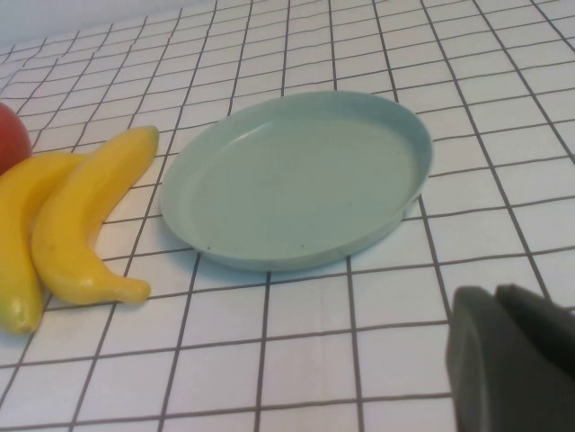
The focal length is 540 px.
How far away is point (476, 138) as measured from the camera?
406mm

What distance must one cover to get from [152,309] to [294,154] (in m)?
0.168

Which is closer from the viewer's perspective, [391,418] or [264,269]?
[391,418]

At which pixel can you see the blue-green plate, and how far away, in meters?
(296, 180), 0.407 meters

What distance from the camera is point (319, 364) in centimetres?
28.6

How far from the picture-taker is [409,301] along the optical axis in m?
0.305

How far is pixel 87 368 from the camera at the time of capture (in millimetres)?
319

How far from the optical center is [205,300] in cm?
34.0

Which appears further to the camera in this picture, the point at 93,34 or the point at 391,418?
the point at 93,34

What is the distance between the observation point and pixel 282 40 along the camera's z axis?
62.0 centimetres

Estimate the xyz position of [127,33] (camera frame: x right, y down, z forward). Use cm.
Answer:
(-21.4, -26.2, 74.3)

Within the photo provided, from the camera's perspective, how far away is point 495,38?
51.5cm

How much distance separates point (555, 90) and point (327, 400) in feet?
1.033

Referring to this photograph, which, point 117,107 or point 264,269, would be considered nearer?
point 264,269

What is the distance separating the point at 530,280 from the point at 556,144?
13.0 cm

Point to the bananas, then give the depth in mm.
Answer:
[76,217], 376 mm

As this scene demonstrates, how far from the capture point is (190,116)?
0.527 metres

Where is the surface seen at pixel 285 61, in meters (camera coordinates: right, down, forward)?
(0.000, -0.175, 0.576)

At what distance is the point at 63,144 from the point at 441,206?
1.224 ft
